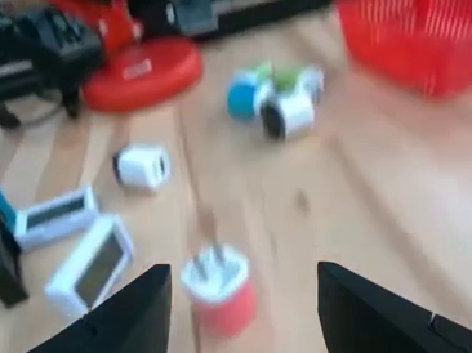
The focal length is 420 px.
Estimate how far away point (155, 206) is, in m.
0.320
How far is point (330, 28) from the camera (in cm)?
50.6
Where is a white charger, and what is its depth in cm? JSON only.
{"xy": [79, 287], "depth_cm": 23.6}
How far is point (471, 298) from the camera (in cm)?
20.4
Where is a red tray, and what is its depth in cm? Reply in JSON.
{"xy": [435, 18], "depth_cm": 42.0}
